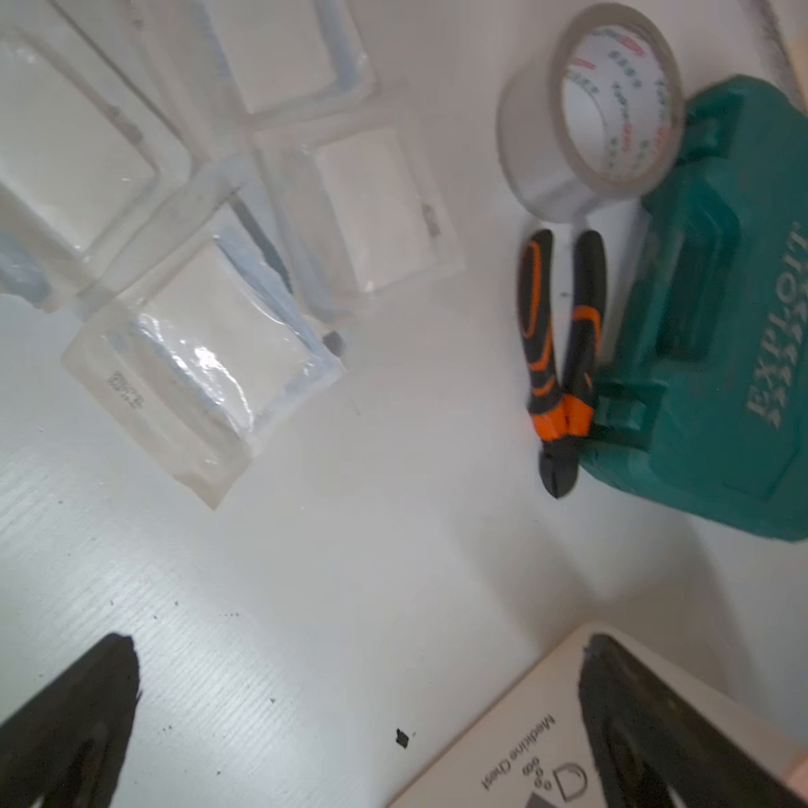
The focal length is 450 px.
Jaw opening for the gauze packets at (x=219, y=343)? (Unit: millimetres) I'd put it at 103 mm.
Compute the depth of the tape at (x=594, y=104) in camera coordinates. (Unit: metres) Approximately 0.291 m.
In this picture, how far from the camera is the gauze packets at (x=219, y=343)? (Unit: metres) About 0.232 m from the camera.
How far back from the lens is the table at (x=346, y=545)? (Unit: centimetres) Estimated at 26.1 cm.
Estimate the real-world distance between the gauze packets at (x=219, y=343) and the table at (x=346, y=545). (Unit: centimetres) 12.8 cm
